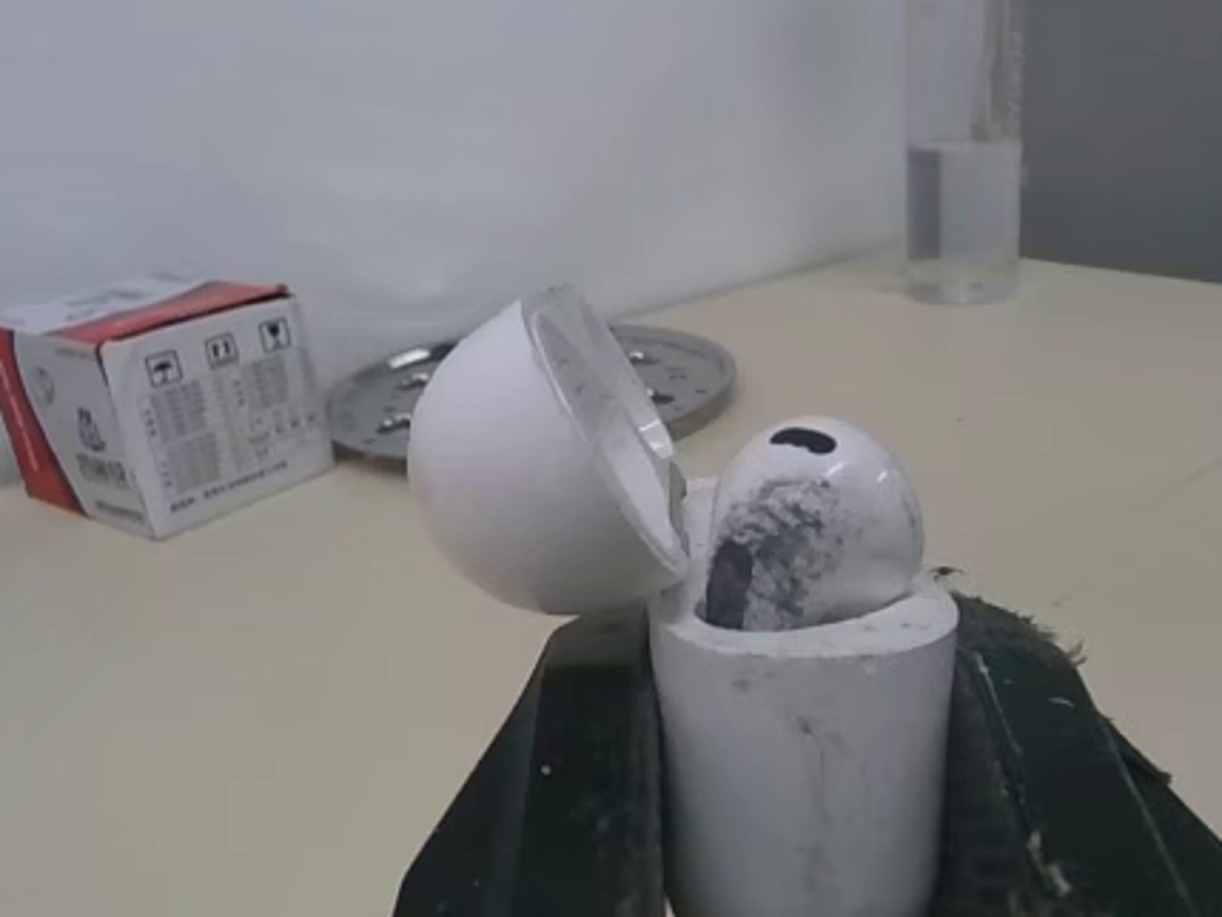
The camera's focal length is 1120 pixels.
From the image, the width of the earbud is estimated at 1.5cm.
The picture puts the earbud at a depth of 7.4cm.
